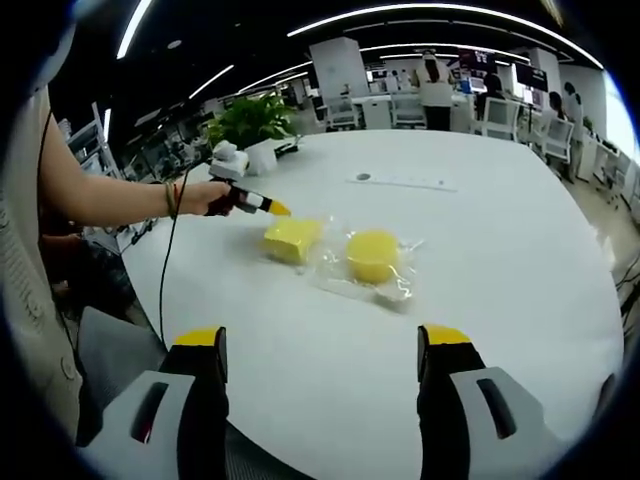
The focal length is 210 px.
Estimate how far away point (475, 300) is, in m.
0.22
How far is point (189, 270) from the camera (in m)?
0.43
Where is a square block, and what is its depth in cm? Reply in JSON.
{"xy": [292, 240], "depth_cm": 35.2}
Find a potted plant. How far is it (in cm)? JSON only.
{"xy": [251, 120], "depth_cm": 64.5}
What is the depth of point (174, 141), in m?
4.22
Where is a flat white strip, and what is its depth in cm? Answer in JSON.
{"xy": [400, 181], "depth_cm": 50.1}
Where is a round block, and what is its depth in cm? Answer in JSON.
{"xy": [372, 255], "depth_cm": 28.6}
